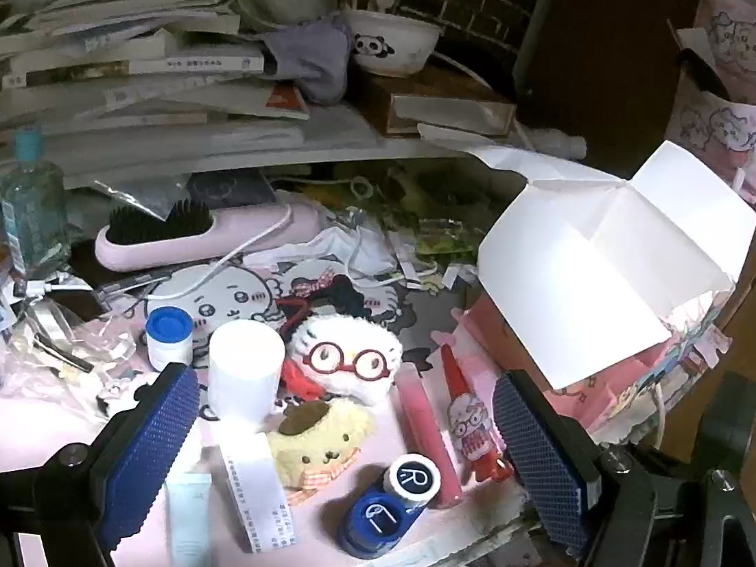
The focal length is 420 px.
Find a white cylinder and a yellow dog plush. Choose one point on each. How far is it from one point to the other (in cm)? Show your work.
White cylinder: at (243, 367), depth ≈ 20.2 cm
Yellow dog plush: at (318, 439), depth ≈ 20.5 cm
Difference in the image plane ≈ 5.4 cm
Depth difference = 20.5 − 20.2 = 0.3 cm
Straight-line distance = √(difference in the image plane² + depth difference²) = √(5.4² + 0.3²) = 5.4 cm
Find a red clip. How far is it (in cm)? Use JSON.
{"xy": [473, 429], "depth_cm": 24.0}
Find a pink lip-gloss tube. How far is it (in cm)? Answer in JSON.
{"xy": [428, 429], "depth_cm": 23.7}
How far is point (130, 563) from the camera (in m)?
0.143
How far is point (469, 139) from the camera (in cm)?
41.6
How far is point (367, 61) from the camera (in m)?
0.408
